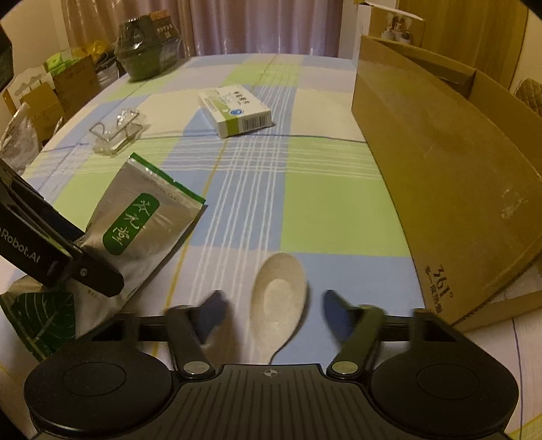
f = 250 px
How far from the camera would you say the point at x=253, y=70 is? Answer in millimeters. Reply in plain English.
In camera coordinates, the point at x=253, y=70 has a depth of 463 mm.
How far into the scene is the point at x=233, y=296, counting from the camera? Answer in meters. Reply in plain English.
In camera coordinates, the point at x=233, y=296 has a depth of 0.170 m.
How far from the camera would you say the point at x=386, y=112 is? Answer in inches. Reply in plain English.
In camera coordinates, the point at x=386, y=112 has a depth of 8.4 in.
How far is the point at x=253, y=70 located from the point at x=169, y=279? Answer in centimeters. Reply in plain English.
Between the point at x=253, y=70 and the point at x=169, y=279, the distance is 48.2 cm.
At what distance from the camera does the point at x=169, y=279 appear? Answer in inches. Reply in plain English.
The point at x=169, y=279 lies at roughly 7.0 in from the camera.
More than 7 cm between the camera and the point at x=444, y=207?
Yes.
